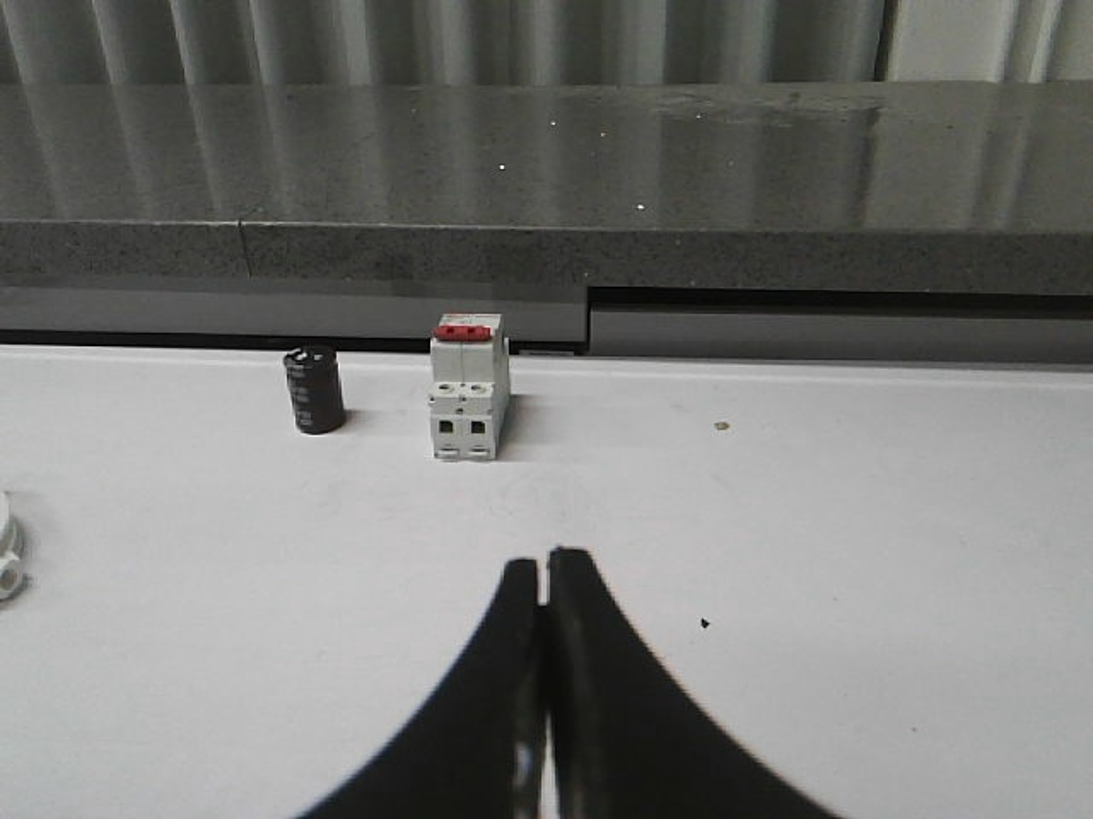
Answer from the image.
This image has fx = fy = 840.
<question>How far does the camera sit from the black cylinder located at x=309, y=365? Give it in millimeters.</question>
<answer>485 mm</answer>
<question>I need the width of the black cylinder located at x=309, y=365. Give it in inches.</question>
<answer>1.1 in</answer>
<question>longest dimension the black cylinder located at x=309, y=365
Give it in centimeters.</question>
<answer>5.2 cm</answer>
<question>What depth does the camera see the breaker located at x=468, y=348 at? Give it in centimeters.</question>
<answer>45.6 cm</answer>
